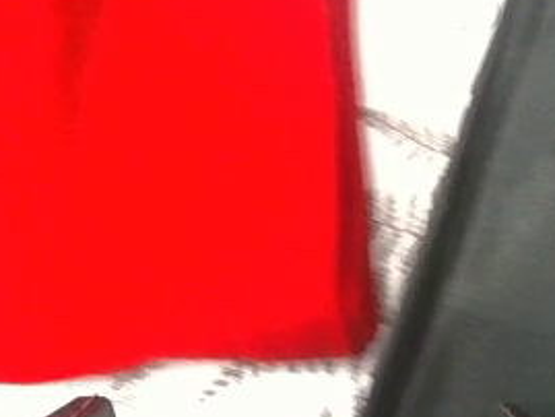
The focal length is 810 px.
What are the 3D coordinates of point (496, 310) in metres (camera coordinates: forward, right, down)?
(0.154, 0.042, 0.020)

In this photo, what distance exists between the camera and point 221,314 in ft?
0.545

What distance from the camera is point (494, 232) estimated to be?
0.155 metres

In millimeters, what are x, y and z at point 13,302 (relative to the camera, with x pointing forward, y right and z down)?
(185, -60, 22)

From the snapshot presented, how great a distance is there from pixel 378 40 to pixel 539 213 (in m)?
0.046

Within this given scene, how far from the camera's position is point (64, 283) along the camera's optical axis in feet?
0.590

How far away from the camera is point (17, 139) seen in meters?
0.186

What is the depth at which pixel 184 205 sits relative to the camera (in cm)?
17.1

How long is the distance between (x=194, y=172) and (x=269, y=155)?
0.057 ft

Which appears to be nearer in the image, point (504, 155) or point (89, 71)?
point (504, 155)

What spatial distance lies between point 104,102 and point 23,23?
0.091 ft

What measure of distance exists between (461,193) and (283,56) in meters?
0.043

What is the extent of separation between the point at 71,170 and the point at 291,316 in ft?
0.199

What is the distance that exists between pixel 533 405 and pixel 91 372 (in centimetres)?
9.4

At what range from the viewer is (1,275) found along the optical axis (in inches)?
7.34

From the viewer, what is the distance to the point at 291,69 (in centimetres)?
16.1

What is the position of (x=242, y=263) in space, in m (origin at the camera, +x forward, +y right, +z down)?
(0.165, -0.007, 0.011)

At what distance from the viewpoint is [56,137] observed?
0.600 feet

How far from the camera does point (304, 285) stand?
15.5cm
